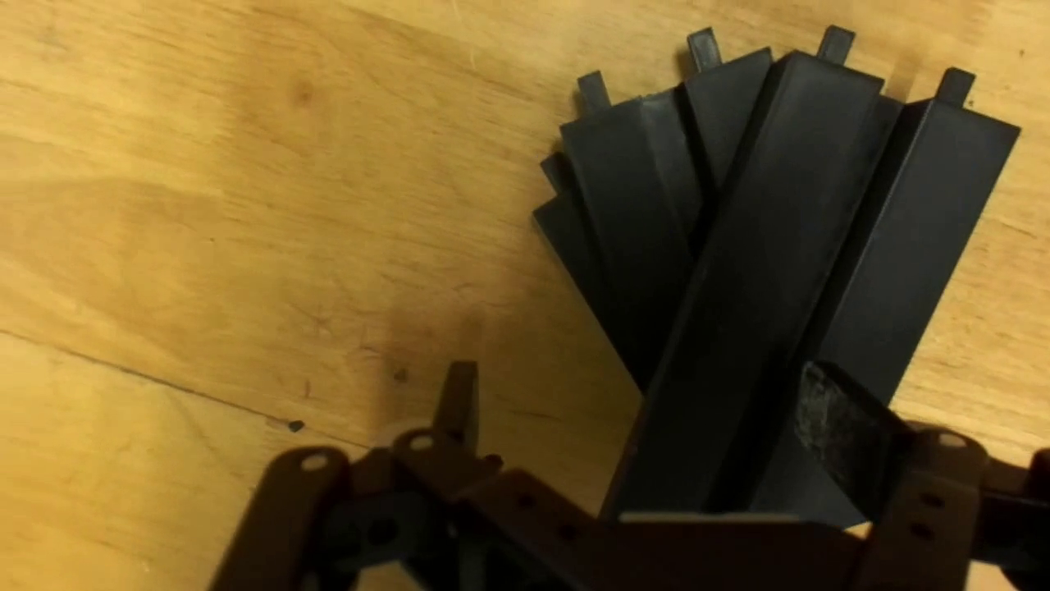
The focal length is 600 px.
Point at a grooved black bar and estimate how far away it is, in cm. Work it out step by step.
Position in the image: (785, 216)
Opposite edges: (692, 278), (807, 322)
Span in pixels = √((807 − 692)² + (322 − 278)²) = 123 px
Actual span ≈ 3.6 cm
Distance = focal length × actual span / span in pixels = 600 × 3.6 / 123 = 17.6 cm
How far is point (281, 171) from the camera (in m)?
0.215
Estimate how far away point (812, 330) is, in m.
0.173
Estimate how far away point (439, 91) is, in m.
0.207
